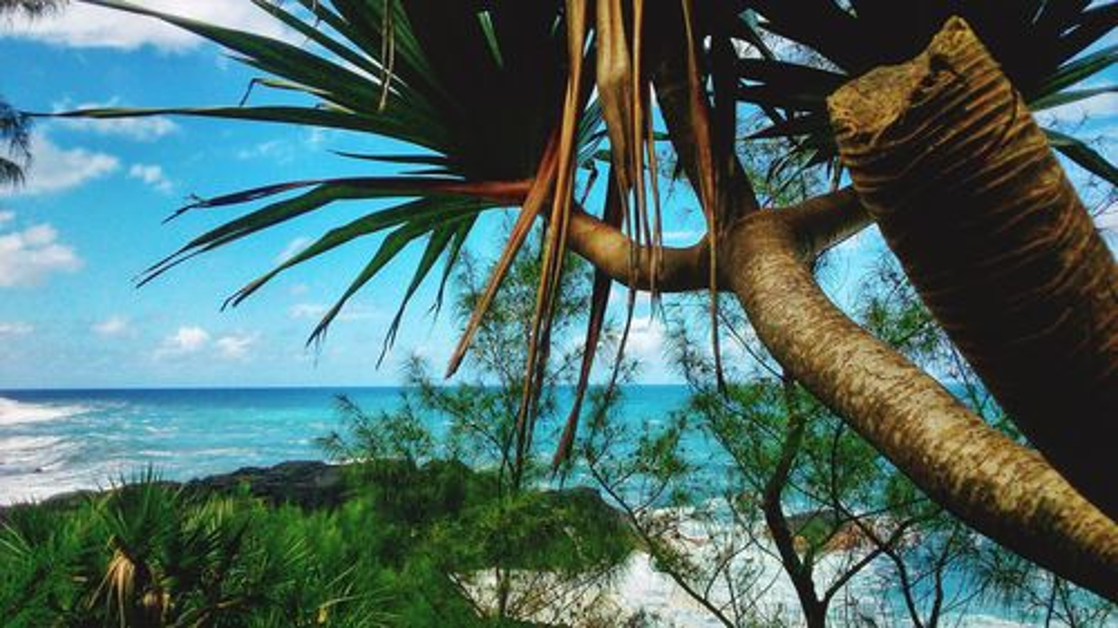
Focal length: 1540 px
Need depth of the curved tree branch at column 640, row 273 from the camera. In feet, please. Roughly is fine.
~11 feet
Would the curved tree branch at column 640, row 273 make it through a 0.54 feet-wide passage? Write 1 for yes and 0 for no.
1
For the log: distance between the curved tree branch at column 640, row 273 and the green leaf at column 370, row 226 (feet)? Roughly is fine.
~3 feet
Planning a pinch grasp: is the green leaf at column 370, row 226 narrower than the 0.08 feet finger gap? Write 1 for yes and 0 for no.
0
